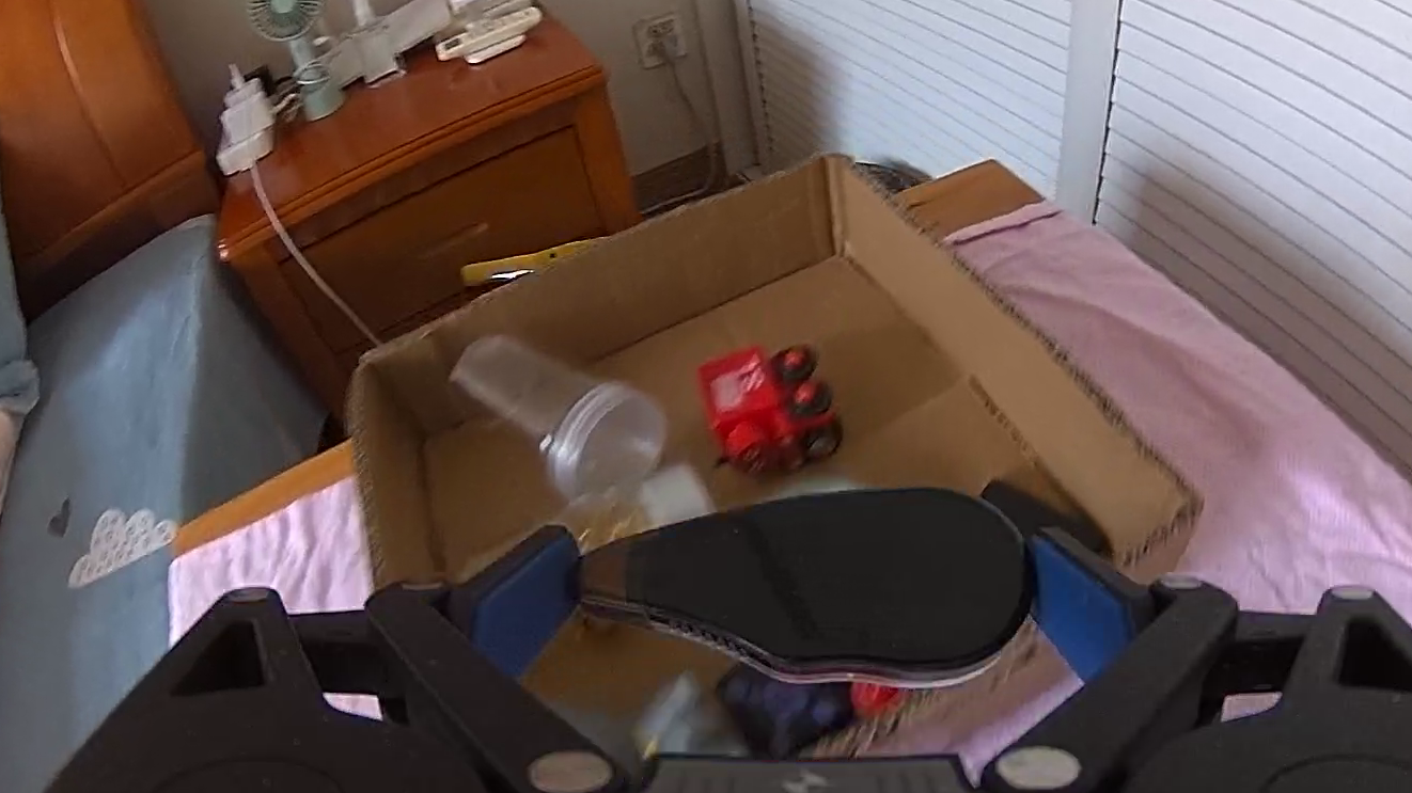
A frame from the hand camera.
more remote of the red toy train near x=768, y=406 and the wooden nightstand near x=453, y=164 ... wooden nightstand
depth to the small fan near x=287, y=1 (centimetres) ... 74.4
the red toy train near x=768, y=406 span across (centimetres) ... 4.9
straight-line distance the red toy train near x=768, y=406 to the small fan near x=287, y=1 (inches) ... 34.1
